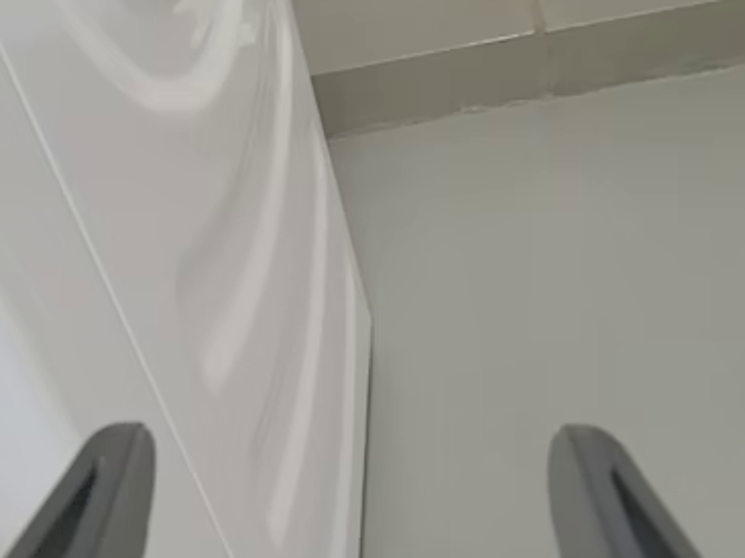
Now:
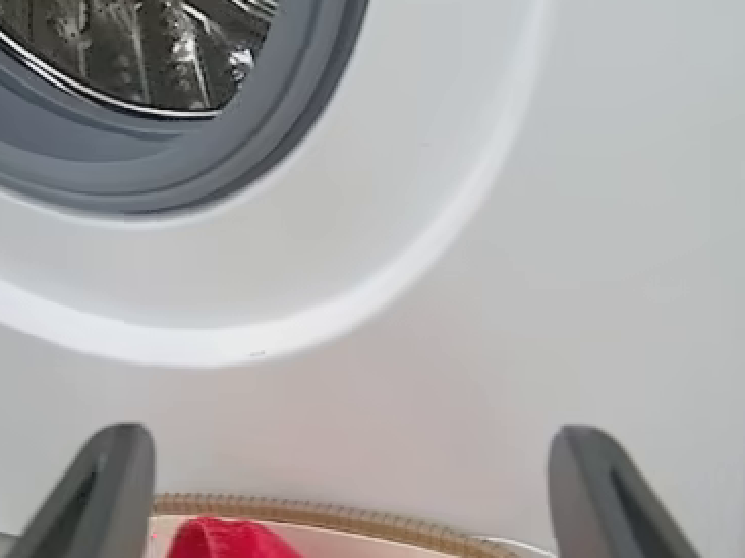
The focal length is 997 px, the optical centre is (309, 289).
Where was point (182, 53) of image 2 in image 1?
out of view
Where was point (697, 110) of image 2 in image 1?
out of view
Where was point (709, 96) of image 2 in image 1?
out of view
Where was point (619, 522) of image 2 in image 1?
on the gripper
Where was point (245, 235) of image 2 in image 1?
out of view
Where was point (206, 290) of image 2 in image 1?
out of view
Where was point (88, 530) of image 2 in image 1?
on the gripper
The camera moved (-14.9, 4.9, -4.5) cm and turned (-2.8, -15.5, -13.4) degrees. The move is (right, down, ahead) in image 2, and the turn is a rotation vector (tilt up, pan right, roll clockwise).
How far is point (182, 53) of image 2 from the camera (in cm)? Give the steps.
In image 1: out of view, so can't triangulate
Estimated depth: about 71.5 cm
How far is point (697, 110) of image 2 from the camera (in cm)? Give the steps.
In image 1: out of view, so can't triangulate
Estimated depth: about 31.2 cm
